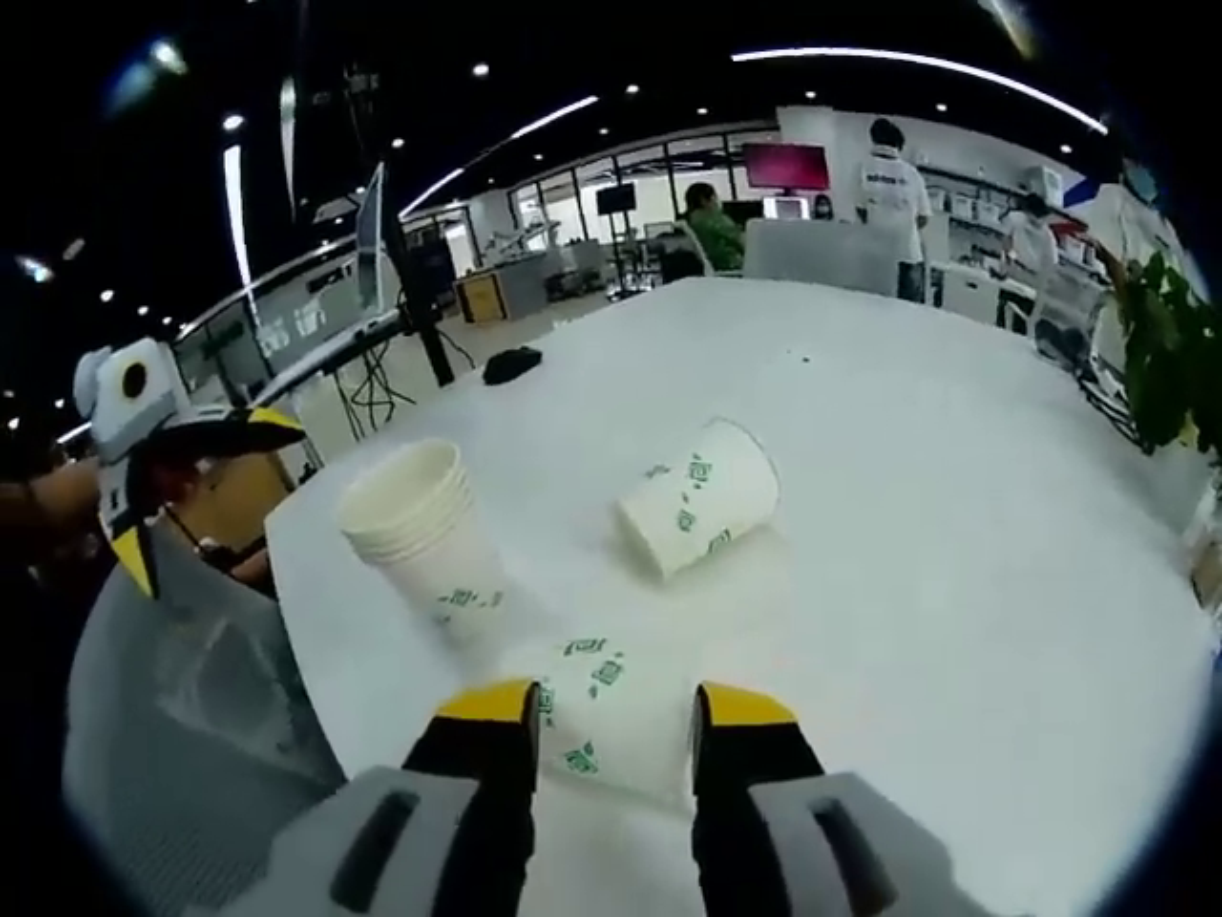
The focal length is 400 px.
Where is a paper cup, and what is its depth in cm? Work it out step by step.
Pixel: (697, 501)
Opposite edges: (669, 461), (730, 540)
Size in the image = √((730 - 669)² + (540 - 461)²) = 100 px
Real size ≈ 5.5 cm
Depth = focal length · real size / size in the image = 400 · 5.5 / 100 = 22.0 cm
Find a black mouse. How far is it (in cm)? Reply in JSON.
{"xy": [506, 363], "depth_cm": 57.2}
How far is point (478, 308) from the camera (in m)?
4.639
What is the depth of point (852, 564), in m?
0.212
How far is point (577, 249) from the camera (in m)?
4.736
